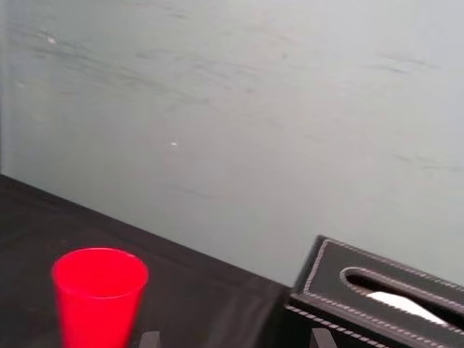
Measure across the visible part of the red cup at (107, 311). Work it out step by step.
True size ≈ 5.5 cm
Endpoints: (58, 311), (137, 311)
Size in pixels = 137 - 58 = 79 px
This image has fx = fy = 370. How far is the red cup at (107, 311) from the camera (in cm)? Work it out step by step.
Distance = focal length * true size / size in pixels = 370 * 5.5 / 79 = 25.8 cm
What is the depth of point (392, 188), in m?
0.642
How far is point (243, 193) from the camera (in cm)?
74.1
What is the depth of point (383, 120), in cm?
61.2
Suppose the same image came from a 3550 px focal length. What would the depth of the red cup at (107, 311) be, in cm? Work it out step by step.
Distance = focal length * true size / size in pixels = 3550 * 5.5 / 79 = 247.2 cm
